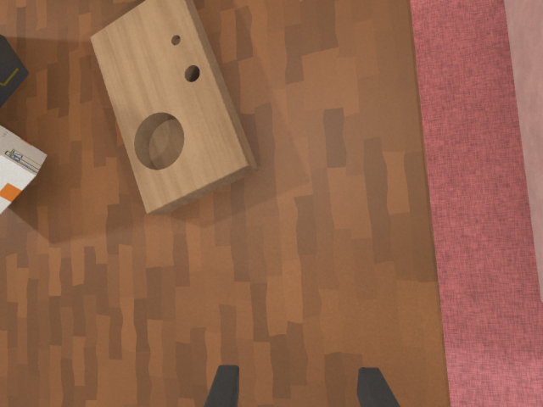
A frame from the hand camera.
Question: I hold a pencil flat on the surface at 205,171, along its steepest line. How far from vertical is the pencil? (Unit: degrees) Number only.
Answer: 90

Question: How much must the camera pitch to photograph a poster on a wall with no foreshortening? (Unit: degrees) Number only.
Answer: 72

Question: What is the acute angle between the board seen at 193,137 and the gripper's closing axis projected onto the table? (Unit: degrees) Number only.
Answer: 67

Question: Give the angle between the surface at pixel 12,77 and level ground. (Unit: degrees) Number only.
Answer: 90

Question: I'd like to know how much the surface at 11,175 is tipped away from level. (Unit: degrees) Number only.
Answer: 49

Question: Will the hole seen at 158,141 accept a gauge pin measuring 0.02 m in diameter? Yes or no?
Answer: yes

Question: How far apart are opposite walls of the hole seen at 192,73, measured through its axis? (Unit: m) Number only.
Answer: 0.01

